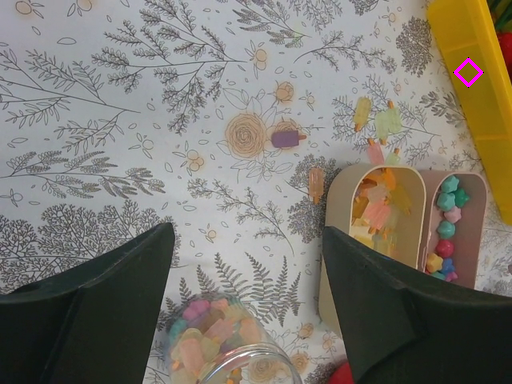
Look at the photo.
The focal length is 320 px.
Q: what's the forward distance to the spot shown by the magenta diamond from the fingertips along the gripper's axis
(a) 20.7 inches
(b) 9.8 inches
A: b
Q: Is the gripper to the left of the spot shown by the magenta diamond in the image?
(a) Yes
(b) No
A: a
